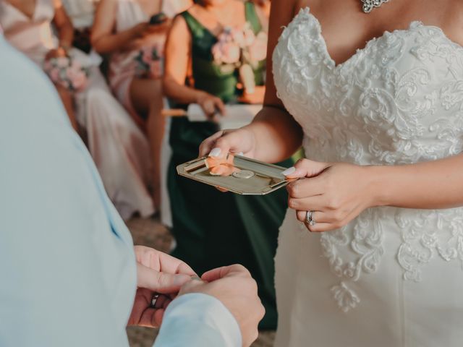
**Question:** Give your best guess for how wide the bouquet of peach flowers at (240, 53) is. Answer in m. Tell me briefly.
**Answer:** 0.20 metres or so.

**Question:** Estimate the distance between the camera and the bouquet of peach flowers at (240, 53). Answer in m. Tell me briefly.
**Answer:** 3.09 metres or so.

